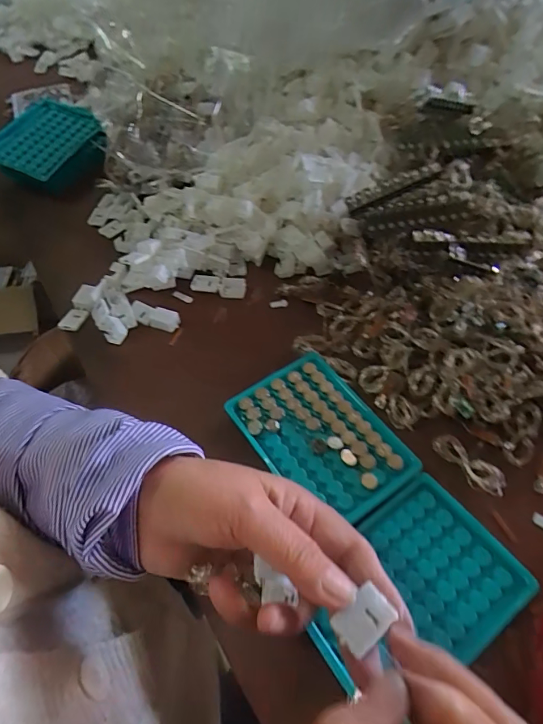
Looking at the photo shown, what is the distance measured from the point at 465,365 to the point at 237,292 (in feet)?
0.765

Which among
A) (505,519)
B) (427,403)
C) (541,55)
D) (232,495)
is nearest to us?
(232,495)

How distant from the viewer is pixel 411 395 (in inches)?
14.47

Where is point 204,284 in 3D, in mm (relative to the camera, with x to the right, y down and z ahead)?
(-71, -83, 451)

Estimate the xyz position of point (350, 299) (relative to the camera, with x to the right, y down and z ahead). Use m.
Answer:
(0.081, -0.065, 0.438)

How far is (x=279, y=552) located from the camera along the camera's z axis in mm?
203

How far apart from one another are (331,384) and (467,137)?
34.8cm

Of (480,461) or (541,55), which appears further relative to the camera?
(541,55)

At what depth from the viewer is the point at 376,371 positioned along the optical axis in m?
0.373

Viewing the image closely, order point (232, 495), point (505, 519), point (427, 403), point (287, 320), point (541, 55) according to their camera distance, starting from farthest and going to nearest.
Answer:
point (541, 55), point (287, 320), point (427, 403), point (505, 519), point (232, 495)

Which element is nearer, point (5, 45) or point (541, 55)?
point (541, 55)

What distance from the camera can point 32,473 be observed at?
24.2 cm

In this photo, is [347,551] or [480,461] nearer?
[347,551]

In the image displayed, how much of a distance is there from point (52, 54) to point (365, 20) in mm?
722

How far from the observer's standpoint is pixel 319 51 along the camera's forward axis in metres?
0.536

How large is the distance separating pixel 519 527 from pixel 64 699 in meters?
0.306

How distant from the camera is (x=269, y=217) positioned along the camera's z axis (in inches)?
18.31

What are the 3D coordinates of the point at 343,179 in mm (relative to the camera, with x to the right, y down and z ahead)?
(77, -197, 457)

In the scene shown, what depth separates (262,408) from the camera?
0.348m

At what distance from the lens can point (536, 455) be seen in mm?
327

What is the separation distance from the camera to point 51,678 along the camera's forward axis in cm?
22.7

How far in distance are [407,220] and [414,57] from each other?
266mm

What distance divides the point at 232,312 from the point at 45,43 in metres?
0.889
